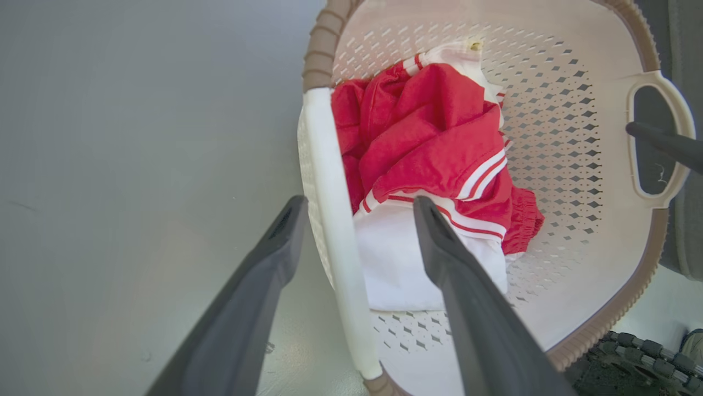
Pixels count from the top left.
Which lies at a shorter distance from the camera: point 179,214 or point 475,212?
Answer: point 475,212
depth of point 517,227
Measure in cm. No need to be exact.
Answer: 21
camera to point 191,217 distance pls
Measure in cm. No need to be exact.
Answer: 23
